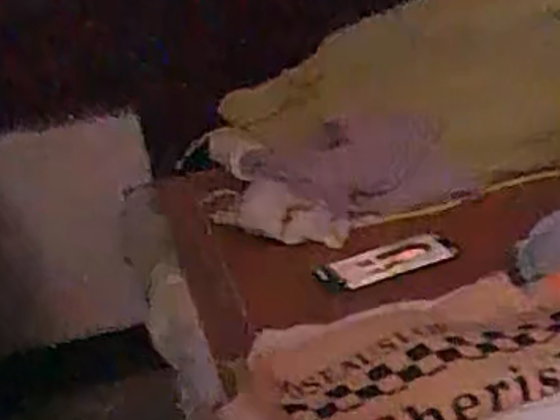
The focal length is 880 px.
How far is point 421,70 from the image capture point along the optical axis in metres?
1.45

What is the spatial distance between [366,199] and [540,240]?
30.0 centimetres

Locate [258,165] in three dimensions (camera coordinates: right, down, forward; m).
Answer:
(-0.028, -0.061, 1.240)

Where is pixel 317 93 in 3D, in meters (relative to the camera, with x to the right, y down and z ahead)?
(0.062, -0.186, 1.446)

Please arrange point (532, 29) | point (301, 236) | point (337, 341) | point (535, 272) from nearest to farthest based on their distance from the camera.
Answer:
point (337, 341), point (535, 272), point (301, 236), point (532, 29)

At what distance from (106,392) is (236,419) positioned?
127mm

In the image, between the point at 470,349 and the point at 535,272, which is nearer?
the point at 470,349

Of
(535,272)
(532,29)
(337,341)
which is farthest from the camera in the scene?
(532,29)

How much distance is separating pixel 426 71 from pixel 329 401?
2.847 ft

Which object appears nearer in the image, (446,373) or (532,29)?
(446,373)

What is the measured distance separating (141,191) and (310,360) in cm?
62.0

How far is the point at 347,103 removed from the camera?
1.45 metres

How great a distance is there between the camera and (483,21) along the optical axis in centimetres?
133.8

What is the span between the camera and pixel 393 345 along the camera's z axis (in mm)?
738

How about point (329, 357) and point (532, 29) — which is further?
point (532, 29)

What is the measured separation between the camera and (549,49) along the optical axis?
53.31 inches

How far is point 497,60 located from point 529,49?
53 millimetres

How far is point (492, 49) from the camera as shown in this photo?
1.38 metres

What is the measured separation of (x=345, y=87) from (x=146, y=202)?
14.82 inches

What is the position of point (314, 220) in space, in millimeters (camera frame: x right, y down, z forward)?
(43, 13, 1105)

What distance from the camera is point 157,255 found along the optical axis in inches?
49.09

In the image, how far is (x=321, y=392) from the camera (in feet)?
2.32

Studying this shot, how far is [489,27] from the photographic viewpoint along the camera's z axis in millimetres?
1346
